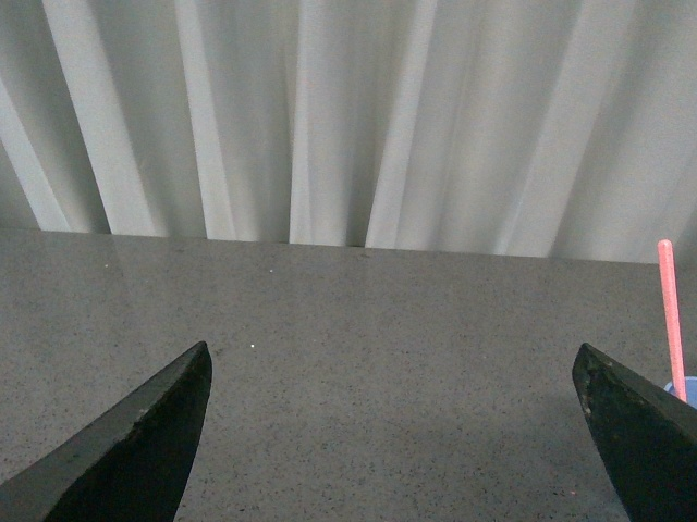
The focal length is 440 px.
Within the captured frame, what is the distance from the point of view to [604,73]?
0.527 metres

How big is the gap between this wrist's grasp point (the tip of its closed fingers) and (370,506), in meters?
0.291

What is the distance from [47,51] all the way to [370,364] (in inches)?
22.82

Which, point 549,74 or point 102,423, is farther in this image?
point 549,74

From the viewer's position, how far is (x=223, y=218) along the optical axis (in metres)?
0.666

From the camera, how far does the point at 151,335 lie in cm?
50.0

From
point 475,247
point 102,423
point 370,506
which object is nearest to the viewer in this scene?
point 102,423

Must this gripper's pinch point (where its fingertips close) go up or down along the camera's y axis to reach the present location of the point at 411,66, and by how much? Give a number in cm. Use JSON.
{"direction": "up", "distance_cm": 26.5}

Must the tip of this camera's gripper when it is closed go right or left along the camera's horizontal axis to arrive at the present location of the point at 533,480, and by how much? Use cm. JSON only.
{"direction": "right", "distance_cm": 14.7}

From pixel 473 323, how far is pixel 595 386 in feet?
1.514

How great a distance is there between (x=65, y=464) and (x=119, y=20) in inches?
24.06

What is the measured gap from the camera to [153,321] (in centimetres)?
52.1

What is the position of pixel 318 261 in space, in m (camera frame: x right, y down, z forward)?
(-0.044, -0.009, 0.655)

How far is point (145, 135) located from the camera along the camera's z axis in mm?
608

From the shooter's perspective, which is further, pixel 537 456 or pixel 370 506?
pixel 537 456

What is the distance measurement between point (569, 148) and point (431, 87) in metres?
0.208

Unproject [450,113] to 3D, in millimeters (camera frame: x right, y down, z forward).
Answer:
(135, -203, 571)

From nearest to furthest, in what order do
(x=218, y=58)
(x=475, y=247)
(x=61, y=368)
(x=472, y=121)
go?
(x=61, y=368)
(x=218, y=58)
(x=472, y=121)
(x=475, y=247)

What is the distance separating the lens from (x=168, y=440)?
3.11 inches

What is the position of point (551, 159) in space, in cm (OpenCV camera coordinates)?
(28.0, -14.9, 59.4)

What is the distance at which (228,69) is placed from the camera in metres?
0.544

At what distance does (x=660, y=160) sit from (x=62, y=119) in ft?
2.751

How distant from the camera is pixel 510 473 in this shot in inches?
14.46

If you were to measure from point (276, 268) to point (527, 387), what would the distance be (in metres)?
0.367

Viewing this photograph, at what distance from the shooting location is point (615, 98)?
21.95 inches

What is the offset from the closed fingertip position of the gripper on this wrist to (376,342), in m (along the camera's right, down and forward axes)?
(0.024, 0.065, 0.402)

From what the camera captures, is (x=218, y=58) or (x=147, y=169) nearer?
(x=218, y=58)
